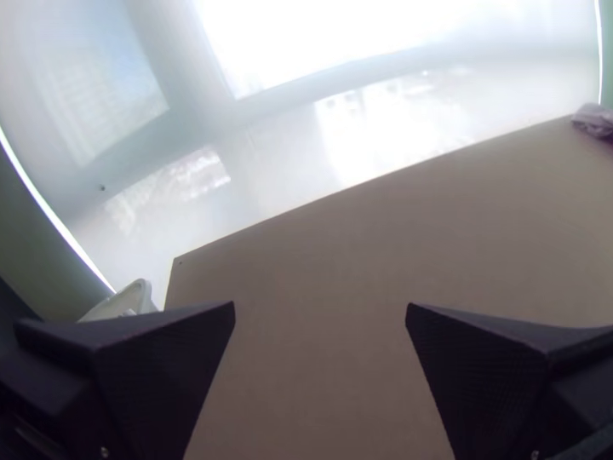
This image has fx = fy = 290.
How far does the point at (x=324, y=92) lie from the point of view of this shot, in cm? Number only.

57

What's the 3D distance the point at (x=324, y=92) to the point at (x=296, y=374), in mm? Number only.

526

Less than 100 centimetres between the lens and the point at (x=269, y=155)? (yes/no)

yes

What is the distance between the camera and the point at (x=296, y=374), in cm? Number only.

31

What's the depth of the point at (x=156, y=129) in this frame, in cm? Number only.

56

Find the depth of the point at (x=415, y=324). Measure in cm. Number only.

10

